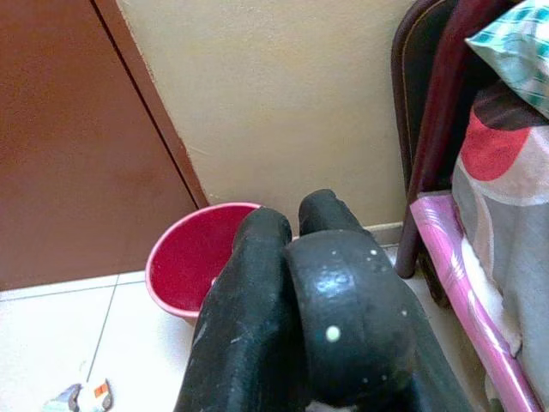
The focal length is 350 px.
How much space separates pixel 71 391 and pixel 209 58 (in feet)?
2.605

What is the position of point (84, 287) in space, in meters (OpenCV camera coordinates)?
(-0.554, 0.255, 1.015)

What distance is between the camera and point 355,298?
0.210 ft

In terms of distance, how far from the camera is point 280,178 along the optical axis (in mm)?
762

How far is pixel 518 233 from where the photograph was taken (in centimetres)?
38.9

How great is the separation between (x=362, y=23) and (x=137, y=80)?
0.375m

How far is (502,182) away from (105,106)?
0.629 meters

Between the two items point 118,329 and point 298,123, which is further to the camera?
point 118,329

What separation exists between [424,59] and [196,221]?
1.728ft

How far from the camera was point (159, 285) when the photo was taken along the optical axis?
2.224 feet

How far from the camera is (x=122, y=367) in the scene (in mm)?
830

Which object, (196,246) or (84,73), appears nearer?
(84,73)

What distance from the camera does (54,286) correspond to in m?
1.042

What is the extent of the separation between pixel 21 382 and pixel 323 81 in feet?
3.231

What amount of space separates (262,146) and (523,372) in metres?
0.529

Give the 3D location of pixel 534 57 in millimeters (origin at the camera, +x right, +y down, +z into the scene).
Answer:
(262, -143, 350)

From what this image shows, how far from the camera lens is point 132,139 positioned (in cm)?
68.3

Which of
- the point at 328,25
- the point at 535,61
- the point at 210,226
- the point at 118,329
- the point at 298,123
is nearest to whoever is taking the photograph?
the point at 535,61

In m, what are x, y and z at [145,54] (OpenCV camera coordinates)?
(-0.206, -0.233, 0.557)

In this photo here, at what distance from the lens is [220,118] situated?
2.129ft

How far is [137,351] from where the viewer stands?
0.852 meters

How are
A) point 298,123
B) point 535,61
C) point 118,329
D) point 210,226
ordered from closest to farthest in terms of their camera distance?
point 535,61 → point 298,123 → point 210,226 → point 118,329

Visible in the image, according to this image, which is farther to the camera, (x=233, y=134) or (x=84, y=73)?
(x=233, y=134)
